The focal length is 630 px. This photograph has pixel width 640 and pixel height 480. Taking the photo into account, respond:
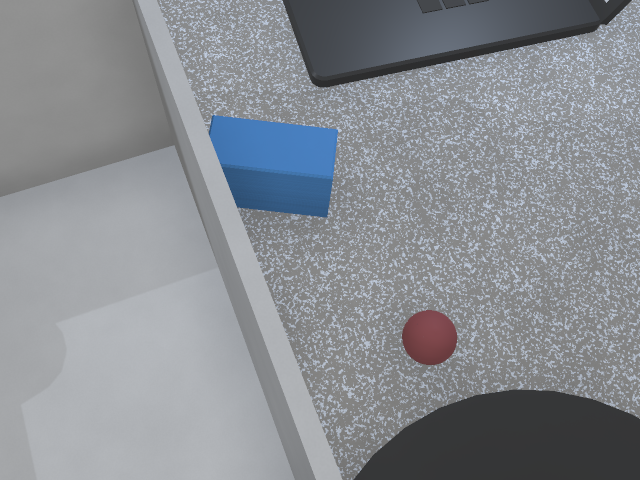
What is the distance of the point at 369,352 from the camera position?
1.233 ft

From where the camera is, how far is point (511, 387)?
372mm

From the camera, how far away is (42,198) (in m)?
0.402

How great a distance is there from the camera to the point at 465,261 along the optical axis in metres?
0.403

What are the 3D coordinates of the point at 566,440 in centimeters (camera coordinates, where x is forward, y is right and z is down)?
(35.0, 13.7, 11.2)

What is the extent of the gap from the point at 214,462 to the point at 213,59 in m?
0.279

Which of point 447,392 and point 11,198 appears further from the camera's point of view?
point 11,198

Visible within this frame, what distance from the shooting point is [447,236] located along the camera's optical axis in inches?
16.13

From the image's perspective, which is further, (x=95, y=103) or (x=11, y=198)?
(x=11, y=198)

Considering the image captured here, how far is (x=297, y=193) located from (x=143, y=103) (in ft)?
0.348

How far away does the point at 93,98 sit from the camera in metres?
0.354

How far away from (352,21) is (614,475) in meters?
0.343

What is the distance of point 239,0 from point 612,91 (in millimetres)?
289

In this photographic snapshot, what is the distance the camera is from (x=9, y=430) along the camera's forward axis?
0.344 meters

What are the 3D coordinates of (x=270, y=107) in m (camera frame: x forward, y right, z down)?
(0.443, -0.035, -0.094)

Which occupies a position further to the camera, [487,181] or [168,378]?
[487,181]

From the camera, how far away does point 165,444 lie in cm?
34.6
